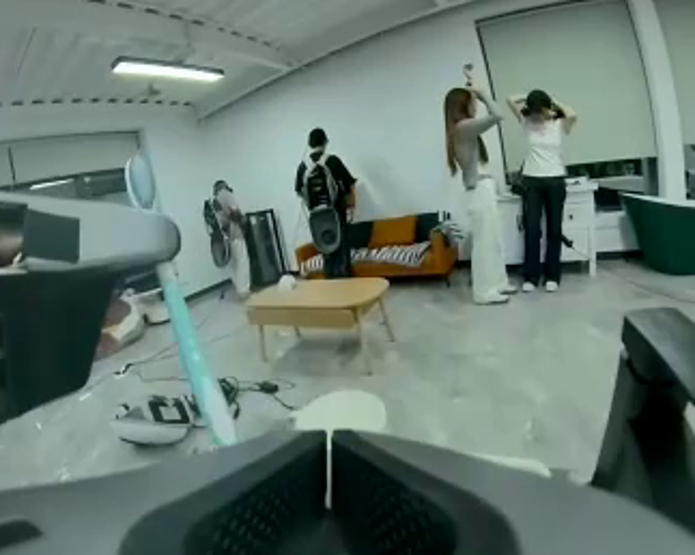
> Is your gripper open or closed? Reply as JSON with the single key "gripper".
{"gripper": "closed"}
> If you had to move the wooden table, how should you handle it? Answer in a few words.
Clear the top, then move it slowly.
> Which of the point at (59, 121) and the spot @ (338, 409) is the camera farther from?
The point at (59, 121) is further away.
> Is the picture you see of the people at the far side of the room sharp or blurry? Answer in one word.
Blurry
